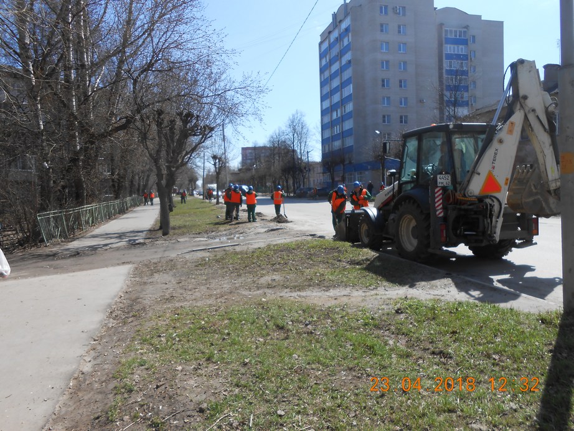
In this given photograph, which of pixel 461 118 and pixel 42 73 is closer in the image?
pixel 42 73

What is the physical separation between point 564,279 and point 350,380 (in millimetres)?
2674

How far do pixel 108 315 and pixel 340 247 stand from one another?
5624 millimetres

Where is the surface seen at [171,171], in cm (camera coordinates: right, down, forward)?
(-522, -198, 2027)

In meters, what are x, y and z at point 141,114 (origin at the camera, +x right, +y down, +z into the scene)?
(-5.64, -3.93, 17.39)

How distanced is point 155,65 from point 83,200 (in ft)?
26.1

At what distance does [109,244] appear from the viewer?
54.2ft

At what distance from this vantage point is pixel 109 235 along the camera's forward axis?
2009 centimetres

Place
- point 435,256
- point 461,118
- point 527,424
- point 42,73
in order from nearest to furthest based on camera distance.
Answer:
point 527,424
point 435,256
point 42,73
point 461,118

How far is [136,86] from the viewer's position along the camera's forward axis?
1750 centimetres

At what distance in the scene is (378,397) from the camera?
3.50 meters

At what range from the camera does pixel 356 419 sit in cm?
325

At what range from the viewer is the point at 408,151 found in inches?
381

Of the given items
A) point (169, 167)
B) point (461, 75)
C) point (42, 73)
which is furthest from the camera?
point (461, 75)

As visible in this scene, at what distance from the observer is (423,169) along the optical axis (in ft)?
30.1

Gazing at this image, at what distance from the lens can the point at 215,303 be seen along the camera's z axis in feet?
22.6

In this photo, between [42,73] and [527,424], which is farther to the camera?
[42,73]

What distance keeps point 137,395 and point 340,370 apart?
1.80 m

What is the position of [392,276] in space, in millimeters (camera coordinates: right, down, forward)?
(1828, 1062, 7762)

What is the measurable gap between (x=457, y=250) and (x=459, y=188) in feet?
10.4

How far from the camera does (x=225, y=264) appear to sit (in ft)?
34.4

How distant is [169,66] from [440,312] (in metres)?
15.3

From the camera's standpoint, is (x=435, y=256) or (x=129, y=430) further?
(x=435, y=256)
